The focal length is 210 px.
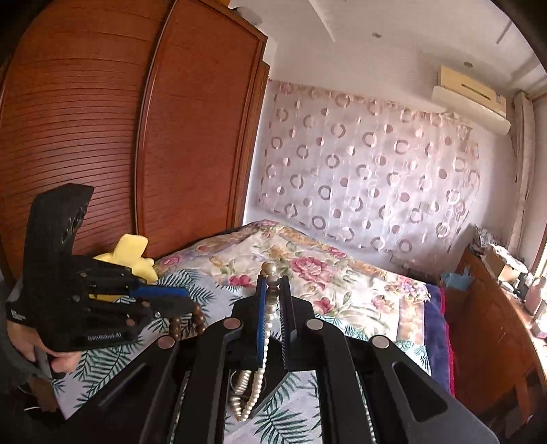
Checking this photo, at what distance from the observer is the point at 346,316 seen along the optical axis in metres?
0.833

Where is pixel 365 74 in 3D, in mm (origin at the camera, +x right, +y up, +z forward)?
(911, 1482, 1584)

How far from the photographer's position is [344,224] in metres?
2.046

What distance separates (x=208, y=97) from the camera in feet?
3.101

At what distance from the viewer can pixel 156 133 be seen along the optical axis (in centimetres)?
77.9

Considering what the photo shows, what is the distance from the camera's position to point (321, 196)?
2.100 metres

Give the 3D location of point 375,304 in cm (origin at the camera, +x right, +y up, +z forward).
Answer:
(52.7, -42.0, 93.9)

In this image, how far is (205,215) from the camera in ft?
4.147

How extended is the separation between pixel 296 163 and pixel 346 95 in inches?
35.78

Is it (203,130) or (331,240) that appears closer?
(203,130)

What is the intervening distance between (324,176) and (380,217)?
681 mm

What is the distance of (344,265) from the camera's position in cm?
128.0

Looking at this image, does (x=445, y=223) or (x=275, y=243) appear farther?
(x=445, y=223)

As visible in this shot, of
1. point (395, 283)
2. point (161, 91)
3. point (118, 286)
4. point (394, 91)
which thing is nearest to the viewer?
point (118, 286)

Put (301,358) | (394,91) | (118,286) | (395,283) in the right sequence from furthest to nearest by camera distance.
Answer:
(394,91)
(395,283)
(118,286)
(301,358)

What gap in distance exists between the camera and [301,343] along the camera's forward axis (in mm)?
72

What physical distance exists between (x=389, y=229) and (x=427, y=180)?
2.025ft

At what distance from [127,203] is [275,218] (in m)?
1.752

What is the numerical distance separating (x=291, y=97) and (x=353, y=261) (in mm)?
1767

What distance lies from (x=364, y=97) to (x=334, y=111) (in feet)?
1.127

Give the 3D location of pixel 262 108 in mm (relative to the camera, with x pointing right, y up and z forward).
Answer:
(-126, 1303, 2171)

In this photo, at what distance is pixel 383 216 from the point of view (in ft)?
6.030

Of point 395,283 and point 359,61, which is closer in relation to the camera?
point 395,283
